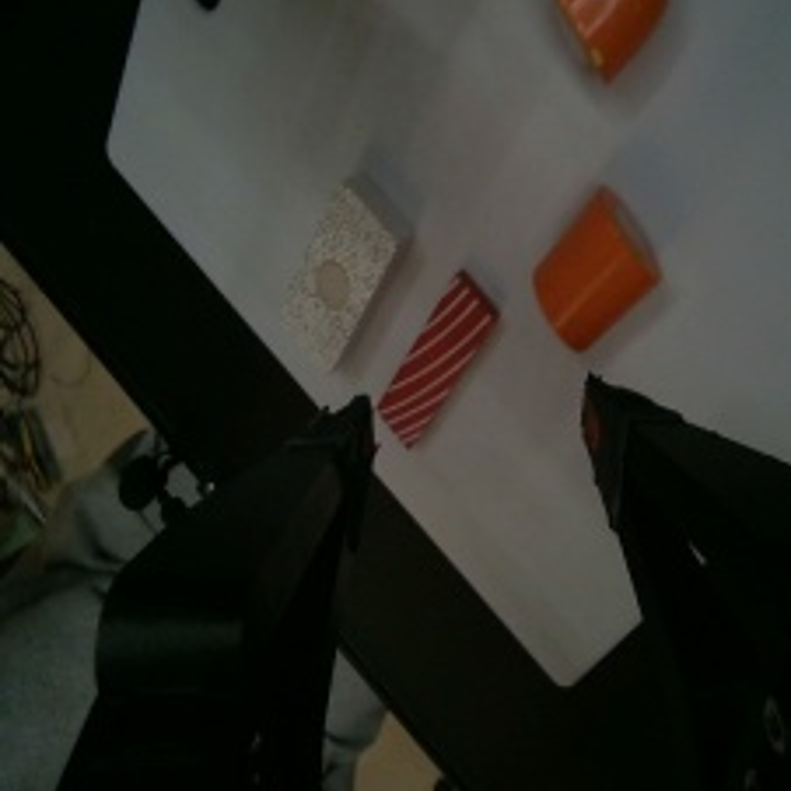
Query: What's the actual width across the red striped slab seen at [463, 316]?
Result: 27 millimetres
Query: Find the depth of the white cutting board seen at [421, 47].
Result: 259 millimetres
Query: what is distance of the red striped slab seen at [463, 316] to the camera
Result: 271 millimetres
